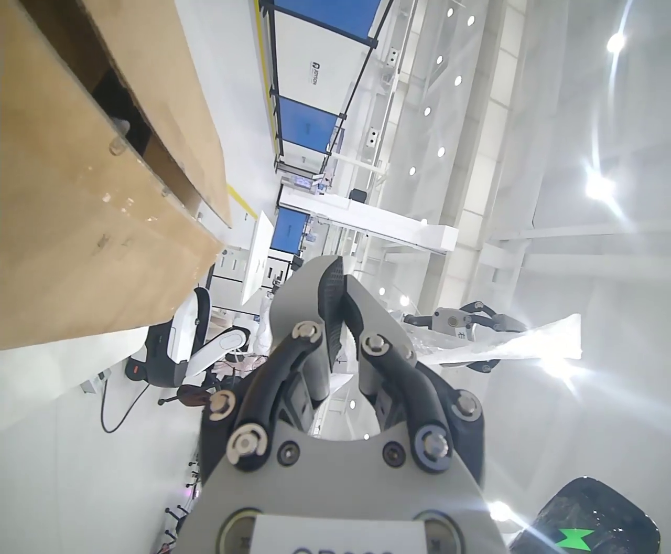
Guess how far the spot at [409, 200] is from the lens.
about 990.3 centimeters
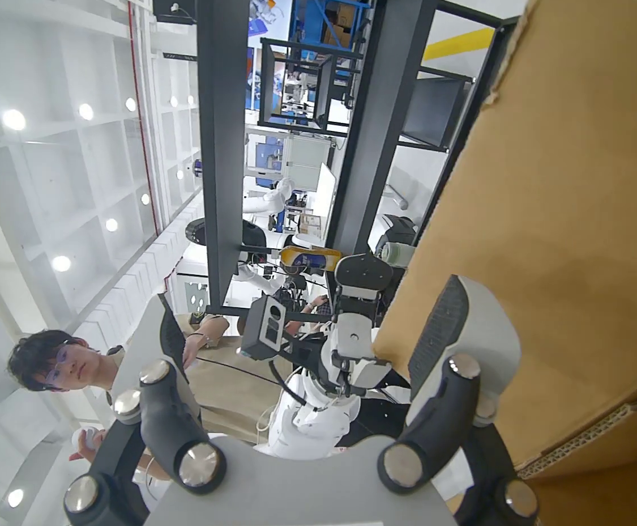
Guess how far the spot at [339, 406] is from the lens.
about 35.1 centimeters
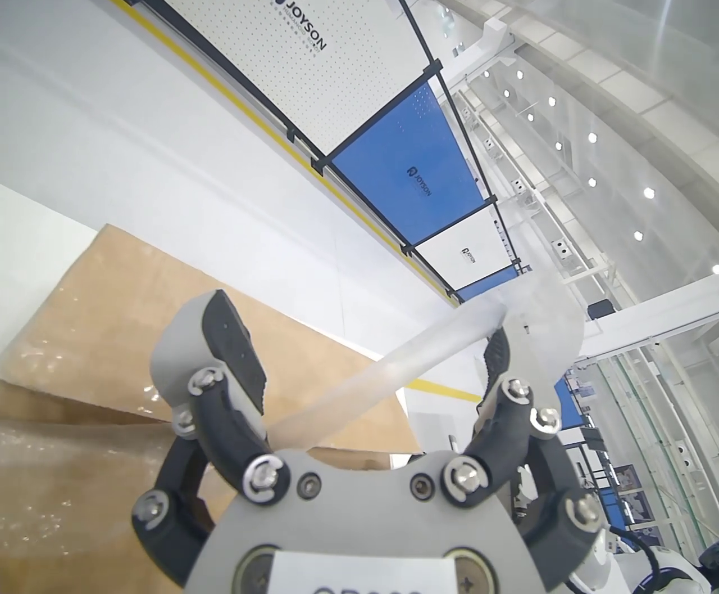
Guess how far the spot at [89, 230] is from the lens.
about 28.4 centimeters
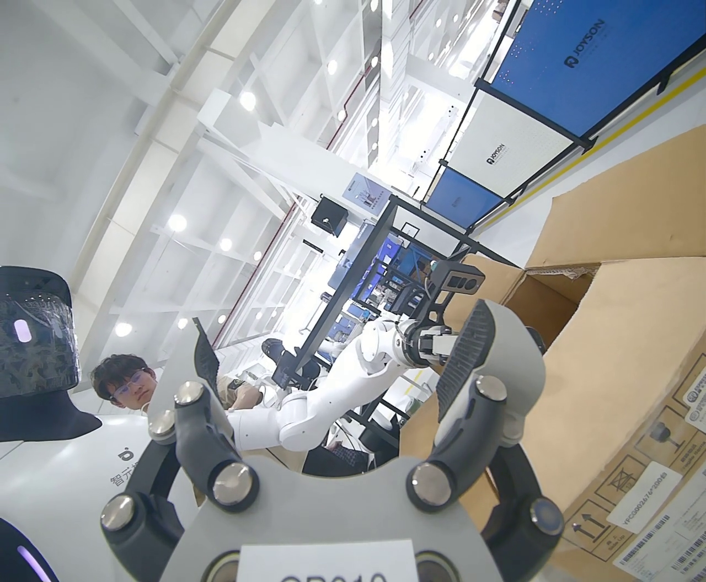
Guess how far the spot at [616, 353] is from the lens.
about 18.5 centimeters
